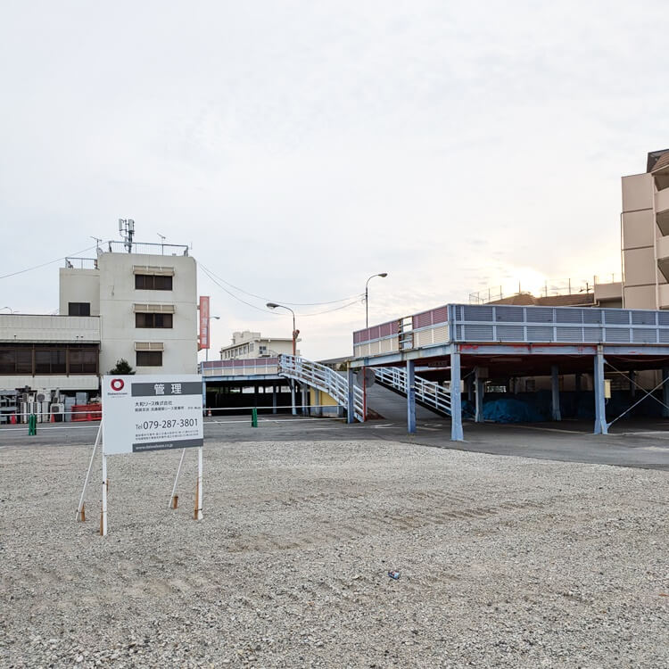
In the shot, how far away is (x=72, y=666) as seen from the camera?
4.31m

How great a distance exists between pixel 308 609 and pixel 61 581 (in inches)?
104

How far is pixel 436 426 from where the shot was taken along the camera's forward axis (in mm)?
28328

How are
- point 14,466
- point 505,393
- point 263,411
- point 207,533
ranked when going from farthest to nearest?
point 263,411 → point 505,393 → point 14,466 → point 207,533

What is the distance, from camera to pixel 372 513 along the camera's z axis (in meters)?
9.21

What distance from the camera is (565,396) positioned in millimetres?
35594

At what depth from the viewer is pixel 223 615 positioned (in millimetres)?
5254

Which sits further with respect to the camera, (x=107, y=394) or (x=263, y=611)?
(x=107, y=394)

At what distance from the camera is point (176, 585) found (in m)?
6.04

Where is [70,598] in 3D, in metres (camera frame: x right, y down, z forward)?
(-2.40, 2.41, 5.69)

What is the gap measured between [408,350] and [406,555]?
61.1 feet

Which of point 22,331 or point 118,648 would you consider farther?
point 22,331

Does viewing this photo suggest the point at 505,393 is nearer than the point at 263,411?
Yes

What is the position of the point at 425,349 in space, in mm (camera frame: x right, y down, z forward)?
(3552, 572, 24234)

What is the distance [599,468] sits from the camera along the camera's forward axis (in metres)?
13.6

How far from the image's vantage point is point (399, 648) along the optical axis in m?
4.57

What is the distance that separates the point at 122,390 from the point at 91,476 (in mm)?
5668

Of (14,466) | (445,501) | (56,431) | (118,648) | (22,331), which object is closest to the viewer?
(118,648)

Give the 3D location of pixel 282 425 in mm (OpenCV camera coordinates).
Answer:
(-2609, 4571, 31188)

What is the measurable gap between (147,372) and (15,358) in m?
9.20

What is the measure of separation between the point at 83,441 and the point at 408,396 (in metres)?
12.9

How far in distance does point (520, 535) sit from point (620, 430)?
19.2 m

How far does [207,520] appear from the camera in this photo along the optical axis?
8.93 metres
